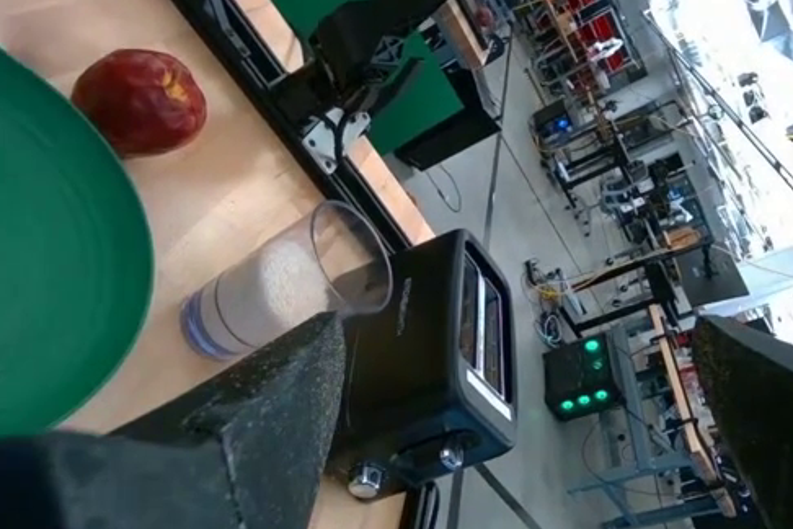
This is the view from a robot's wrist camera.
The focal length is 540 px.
> Which of the gripper's sides, right or left, faces away from the red apple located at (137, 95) from the wrist camera's view?
Right
> Pulling the red apple to centre it in the picture: is the leading edge its left or right side?
Right
